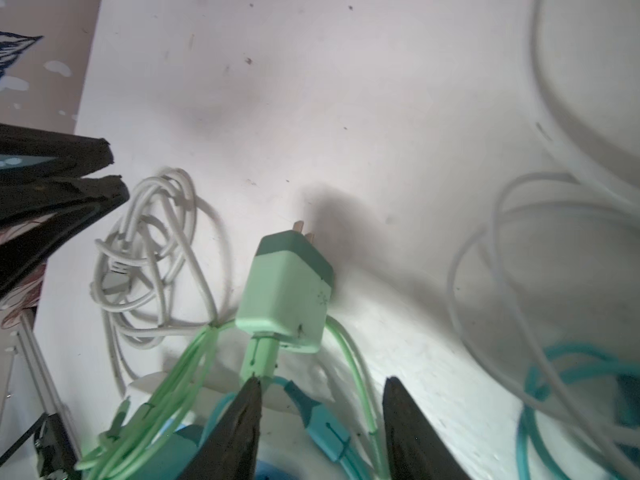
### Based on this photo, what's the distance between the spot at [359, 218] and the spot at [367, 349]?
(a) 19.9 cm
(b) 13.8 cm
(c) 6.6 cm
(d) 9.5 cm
c

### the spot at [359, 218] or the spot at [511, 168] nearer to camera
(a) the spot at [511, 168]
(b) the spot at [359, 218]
a

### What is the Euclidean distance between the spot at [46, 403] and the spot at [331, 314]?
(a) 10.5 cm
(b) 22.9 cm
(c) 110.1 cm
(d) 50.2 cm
d

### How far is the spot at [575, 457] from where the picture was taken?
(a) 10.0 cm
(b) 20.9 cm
a

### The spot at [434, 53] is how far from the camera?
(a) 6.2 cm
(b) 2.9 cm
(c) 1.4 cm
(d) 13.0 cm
d

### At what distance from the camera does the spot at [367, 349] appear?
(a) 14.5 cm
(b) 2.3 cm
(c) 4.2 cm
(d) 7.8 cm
a

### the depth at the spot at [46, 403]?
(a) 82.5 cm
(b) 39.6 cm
b

